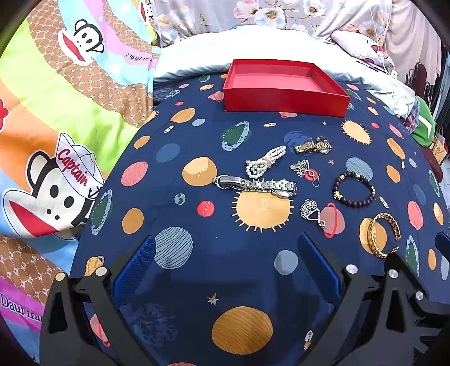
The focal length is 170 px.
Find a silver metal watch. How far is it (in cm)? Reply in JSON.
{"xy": [254, 185], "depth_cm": 20.0}
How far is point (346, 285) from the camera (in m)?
0.057
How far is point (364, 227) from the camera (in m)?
0.151
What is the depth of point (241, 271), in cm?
14.8
